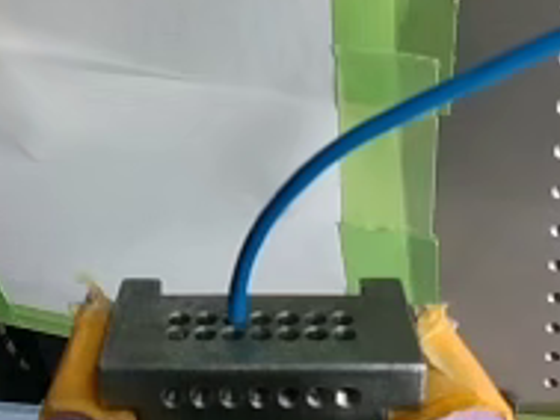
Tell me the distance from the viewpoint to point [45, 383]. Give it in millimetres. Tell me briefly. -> The range from the camera to point [45, 383] is 995 mm.
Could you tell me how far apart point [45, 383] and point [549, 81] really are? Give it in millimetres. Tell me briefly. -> As the crow flies, point [45, 383] to point [549, 81] is 811 mm.
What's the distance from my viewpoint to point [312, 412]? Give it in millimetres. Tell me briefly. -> Point [312, 412] appears at a camera distance of 106 mm.
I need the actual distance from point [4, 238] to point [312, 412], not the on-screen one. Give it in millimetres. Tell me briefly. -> distance from point [4, 238] to point [312, 412] is roughly 448 mm
